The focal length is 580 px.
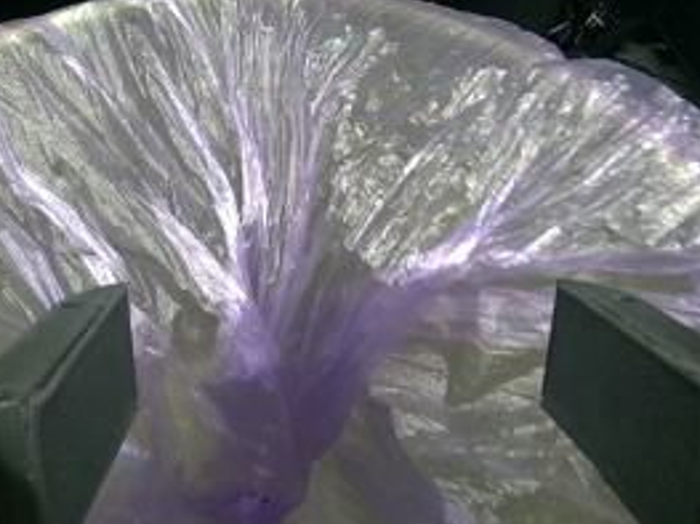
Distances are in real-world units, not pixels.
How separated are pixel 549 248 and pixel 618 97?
4.3 centimetres

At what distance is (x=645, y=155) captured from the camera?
0.14 m

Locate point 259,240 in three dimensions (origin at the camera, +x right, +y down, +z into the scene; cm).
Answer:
(-2.3, -0.5, 14.4)

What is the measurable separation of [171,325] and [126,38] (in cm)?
7.9

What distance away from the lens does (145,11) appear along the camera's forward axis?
0.15 meters

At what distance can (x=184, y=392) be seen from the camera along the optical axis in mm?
138

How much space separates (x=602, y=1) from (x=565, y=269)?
1.83 metres

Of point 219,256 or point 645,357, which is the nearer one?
point 645,357

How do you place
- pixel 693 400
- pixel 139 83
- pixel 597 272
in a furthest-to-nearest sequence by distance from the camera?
pixel 139 83, pixel 597 272, pixel 693 400

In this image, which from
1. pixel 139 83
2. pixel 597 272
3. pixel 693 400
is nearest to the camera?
pixel 693 400

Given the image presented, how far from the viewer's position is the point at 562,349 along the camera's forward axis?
0.308 ft

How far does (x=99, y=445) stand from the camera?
0.249 ft

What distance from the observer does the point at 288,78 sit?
0.504 ft

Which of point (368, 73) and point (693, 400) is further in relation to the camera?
point (368, 73)

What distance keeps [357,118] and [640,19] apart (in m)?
2.03

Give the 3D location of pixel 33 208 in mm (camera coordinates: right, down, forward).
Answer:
(-76, -13, 131)

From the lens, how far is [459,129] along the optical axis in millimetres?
143

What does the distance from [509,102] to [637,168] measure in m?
0.03

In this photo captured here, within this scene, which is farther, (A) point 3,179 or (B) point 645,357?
(A) point 3,179

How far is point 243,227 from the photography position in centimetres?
14.4

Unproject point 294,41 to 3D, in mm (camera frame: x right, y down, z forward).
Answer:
(-16, -60, 158)

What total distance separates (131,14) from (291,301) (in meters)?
0.09

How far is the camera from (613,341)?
82 mm
